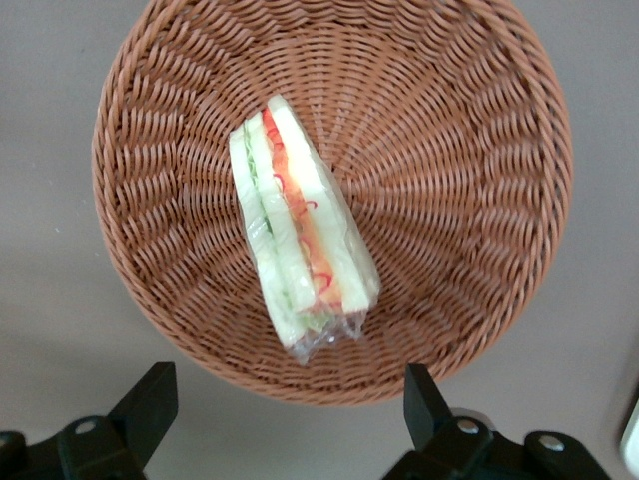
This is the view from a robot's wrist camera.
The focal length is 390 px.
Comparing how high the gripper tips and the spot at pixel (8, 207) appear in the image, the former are lower.
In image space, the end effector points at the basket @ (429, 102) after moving up.
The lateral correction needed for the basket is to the right.
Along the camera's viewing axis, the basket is 257 mm out.
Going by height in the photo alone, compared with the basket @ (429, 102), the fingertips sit lower.
